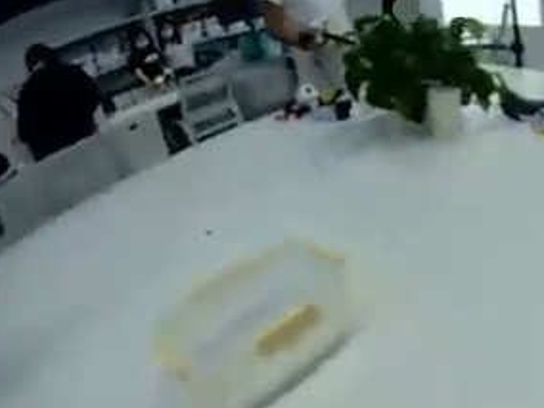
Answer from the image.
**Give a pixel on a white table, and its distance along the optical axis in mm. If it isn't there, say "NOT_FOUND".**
x=468, y=305, 373 millimetres

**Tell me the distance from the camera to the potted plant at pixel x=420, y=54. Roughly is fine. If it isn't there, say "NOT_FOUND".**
approx. 791 millimetres

